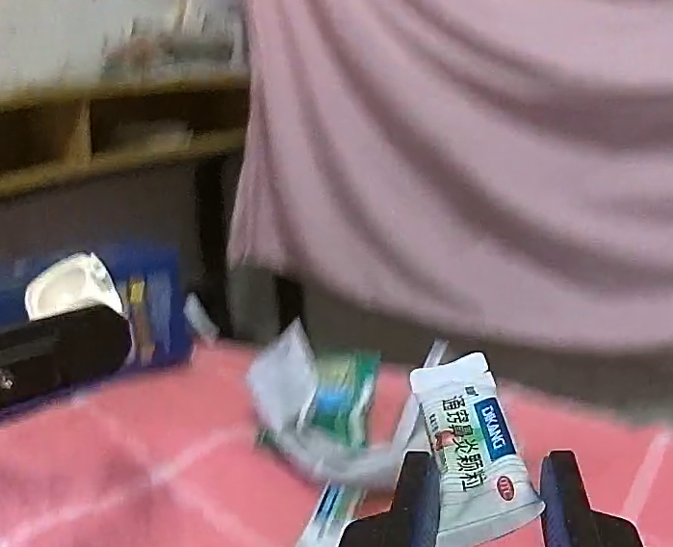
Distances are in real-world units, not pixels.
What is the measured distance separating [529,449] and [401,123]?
88.9cm

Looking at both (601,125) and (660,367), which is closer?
(601,125)

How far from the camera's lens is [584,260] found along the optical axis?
3.126ft

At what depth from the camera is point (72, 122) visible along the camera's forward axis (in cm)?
94.6

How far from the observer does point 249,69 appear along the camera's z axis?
3.975 feet

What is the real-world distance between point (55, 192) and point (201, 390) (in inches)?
29.24

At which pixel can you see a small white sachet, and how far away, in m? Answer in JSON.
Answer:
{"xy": [478, 468], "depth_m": 0.115}

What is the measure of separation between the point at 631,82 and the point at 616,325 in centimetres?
42.0

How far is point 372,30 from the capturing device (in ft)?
3.581

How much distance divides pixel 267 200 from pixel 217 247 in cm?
39.1

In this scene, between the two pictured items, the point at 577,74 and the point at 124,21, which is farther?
the point at 124,21

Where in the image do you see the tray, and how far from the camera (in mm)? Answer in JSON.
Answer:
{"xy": [68, 282], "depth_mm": 185}

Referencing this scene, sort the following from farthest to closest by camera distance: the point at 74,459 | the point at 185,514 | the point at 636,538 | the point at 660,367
the point at 660,367 > the point at 74,459 > the point at 185,514 > the point at 636,538

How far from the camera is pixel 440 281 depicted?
3.678ft

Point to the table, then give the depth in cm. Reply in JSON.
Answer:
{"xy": [102, 540], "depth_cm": 23.0}

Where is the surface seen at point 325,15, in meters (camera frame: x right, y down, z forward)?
(-0.044, -0.524, 1.138)

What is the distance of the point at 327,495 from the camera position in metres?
0.272

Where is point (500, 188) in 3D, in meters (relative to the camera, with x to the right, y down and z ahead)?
(0.286, -0.154, 1.016)

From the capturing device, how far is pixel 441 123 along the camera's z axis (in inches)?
41.55

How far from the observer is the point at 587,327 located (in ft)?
3.177
